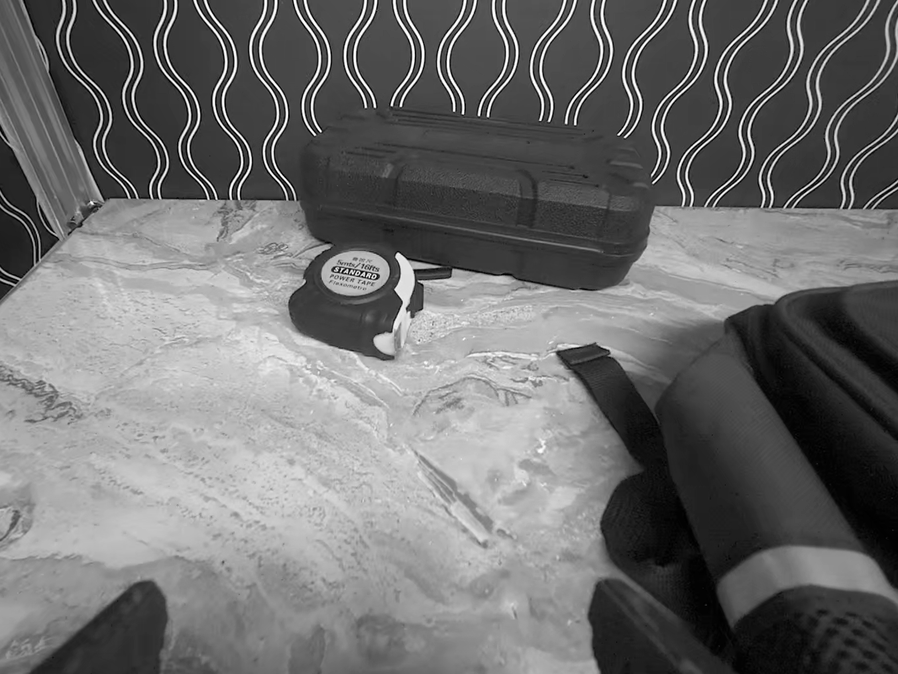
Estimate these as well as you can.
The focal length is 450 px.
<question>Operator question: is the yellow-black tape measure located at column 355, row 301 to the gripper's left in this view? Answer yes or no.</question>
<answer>Yes</answer>
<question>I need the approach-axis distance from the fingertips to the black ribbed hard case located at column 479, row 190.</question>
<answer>25.0 cm</answer>
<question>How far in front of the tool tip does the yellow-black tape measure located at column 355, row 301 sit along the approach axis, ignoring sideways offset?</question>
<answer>17.9 cm</answer>
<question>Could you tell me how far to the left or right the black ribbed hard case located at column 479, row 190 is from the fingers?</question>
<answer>Right: 6.3 cm</answer>
